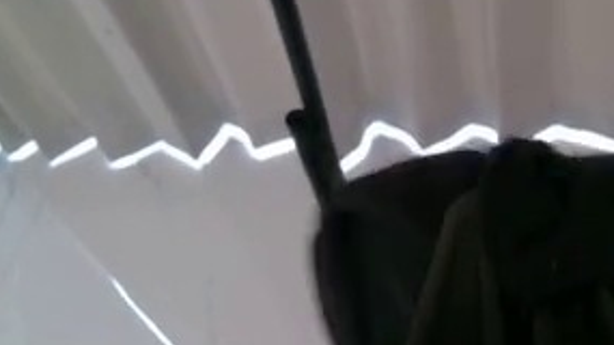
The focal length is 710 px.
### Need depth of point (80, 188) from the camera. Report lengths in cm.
169.6

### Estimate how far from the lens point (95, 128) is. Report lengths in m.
1.688

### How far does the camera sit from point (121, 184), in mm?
1675

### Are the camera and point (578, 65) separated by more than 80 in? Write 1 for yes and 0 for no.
0

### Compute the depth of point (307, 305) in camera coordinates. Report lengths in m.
1.387

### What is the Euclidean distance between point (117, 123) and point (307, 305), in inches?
24.7

